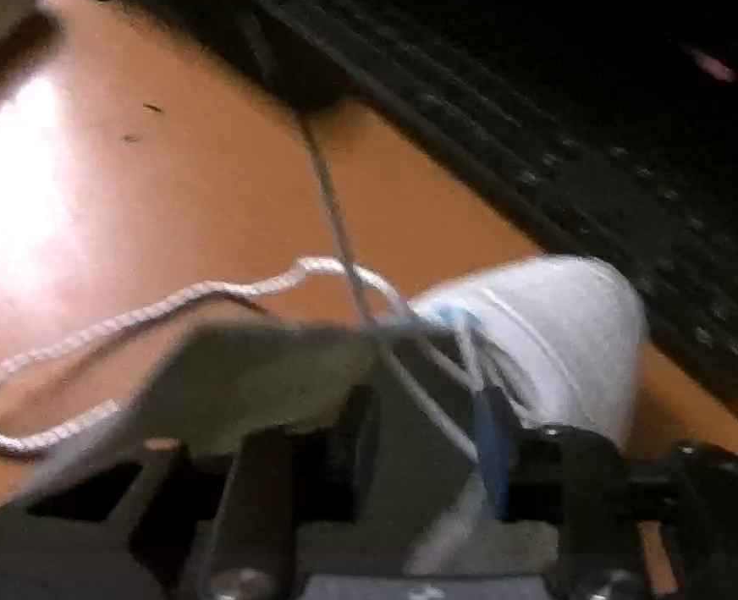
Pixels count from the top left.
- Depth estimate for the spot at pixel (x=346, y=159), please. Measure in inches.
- approx. 12.9 in
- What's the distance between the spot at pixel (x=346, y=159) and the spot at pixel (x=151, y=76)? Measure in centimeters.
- approx. 13.3 cm
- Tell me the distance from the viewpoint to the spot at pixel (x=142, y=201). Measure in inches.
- approx. 11.6 in
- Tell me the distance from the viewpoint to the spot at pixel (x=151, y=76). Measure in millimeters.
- approx. 344 mm
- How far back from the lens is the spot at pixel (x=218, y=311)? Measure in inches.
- approx. 10.6 in
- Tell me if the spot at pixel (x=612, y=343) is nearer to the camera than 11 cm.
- nope
